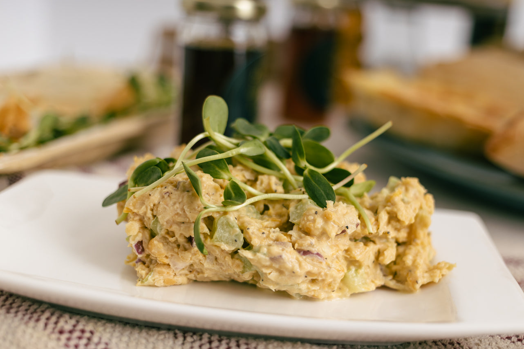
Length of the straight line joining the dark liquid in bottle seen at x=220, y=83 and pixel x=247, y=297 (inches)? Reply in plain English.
About 7.9 inches apart.

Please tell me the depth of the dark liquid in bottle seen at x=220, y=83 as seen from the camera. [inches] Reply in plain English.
I'd say 17.2 inches.

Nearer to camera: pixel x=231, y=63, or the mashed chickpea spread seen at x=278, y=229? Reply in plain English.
That's the mashed chickpea spread seen at x=278, y=229.

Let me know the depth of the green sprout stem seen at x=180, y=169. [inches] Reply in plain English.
Around 10.7 inches.

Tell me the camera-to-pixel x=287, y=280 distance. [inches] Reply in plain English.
I'd estimate 10.2 inches.

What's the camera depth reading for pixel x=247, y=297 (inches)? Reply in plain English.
It's about 10.5 inches away.

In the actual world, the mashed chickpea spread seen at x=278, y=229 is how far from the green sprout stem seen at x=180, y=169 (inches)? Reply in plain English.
roughly 1.6 inches

